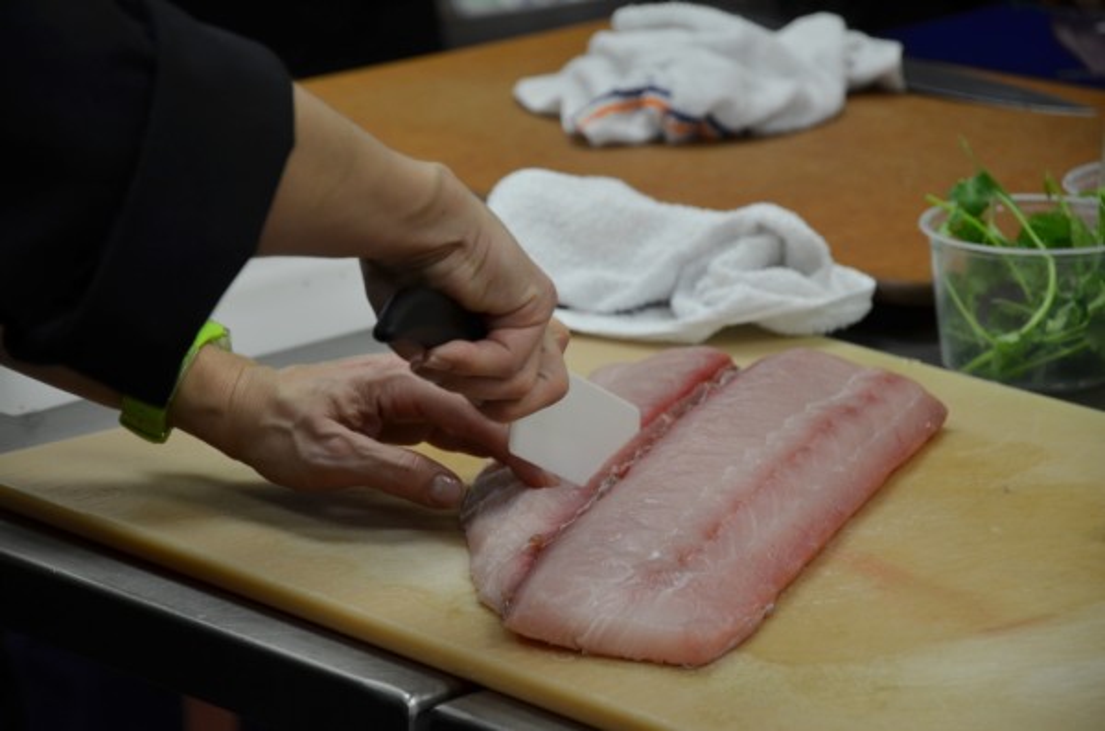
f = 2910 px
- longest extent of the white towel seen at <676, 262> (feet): 0.9
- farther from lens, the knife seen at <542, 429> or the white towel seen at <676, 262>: white towel
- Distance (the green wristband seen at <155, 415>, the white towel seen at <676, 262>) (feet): 1.4
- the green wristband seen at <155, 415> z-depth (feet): 6.0
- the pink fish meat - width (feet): 0.6
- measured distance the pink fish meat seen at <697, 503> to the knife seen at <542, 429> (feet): 0.3
